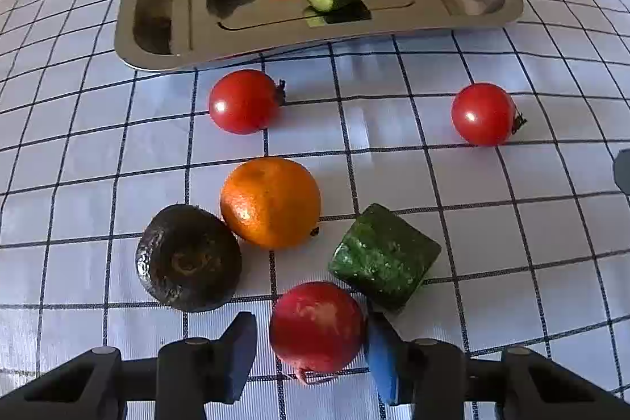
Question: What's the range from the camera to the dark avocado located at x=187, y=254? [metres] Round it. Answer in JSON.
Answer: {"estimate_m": 0.17}

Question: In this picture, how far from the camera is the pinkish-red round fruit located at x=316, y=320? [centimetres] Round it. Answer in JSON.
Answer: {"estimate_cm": 14}

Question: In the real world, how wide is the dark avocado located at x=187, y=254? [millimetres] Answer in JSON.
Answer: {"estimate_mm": 44}

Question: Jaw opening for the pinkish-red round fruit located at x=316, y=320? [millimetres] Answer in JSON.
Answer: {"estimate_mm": 34}

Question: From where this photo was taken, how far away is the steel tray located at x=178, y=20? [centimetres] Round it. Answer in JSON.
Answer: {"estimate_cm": 26}

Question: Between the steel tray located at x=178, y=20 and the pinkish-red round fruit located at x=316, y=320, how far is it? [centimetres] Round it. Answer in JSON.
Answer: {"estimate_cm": 23}

